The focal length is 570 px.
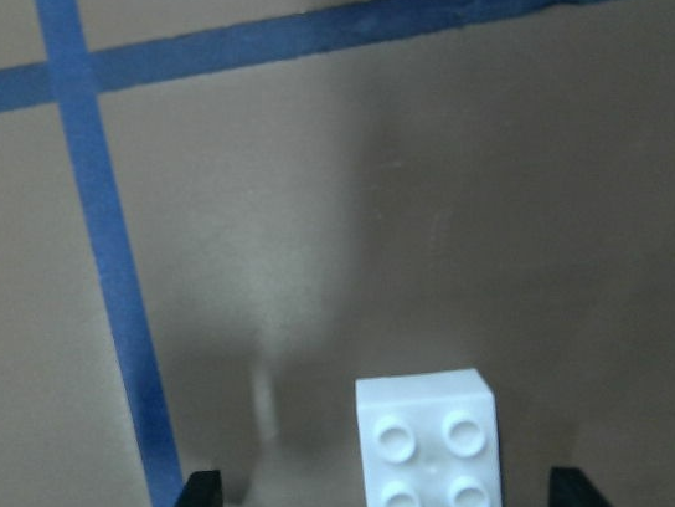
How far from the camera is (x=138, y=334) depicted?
0.154 meters

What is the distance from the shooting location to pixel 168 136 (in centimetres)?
14.8

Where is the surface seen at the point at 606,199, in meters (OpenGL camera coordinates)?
(0.069, 0.014, -0.147)

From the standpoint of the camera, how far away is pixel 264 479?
0.157m

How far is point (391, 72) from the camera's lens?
145 mm

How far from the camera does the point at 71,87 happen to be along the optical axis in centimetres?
14.7

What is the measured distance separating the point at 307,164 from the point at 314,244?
0.067ft

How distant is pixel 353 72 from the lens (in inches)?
5.71

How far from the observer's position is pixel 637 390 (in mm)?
152

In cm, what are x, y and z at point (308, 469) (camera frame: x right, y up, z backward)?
(-0.8, -5.9, -15.7)

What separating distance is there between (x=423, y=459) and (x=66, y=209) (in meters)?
0.111

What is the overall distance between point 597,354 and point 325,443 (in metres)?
0.077

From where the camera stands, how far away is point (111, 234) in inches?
5.95

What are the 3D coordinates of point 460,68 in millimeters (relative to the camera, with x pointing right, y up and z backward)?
(31, 46, -144)

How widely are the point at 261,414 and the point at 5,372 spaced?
0.070 m

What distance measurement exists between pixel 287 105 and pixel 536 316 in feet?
0.278

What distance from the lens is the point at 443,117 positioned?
0.478ft

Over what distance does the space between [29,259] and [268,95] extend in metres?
0.076
